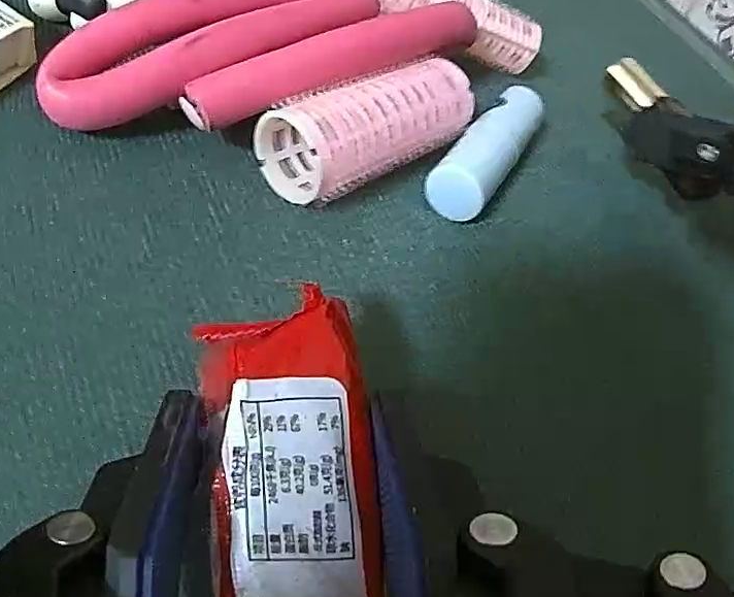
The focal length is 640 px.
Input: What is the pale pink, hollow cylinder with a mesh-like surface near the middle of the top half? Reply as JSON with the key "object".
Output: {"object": "hair roller"}
Input: Camera-wise, the red snack packet located at (296,552) or the surface at (2,228), which is closer?
Output: red snack packet located at (296,552)
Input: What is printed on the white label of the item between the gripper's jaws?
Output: A table of black text and numbers
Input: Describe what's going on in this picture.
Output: A dark gripper is holding a small red packet over a dark green surface. Beyond it lie several pink items, a light blue cylinder and, on the right, a black object with a gold-coloured metal end.
